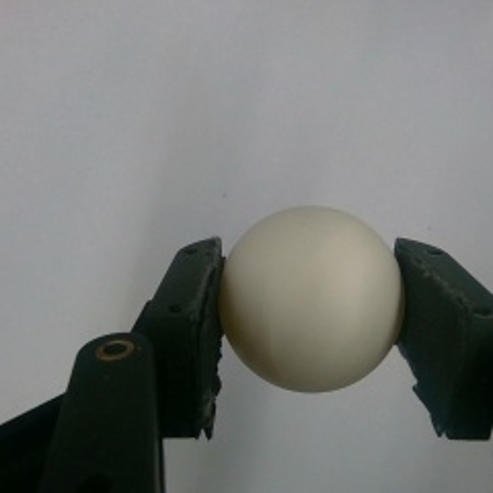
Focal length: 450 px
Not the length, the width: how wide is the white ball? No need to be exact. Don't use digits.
Three centimetres.
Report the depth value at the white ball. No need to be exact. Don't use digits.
Seven centimetres.
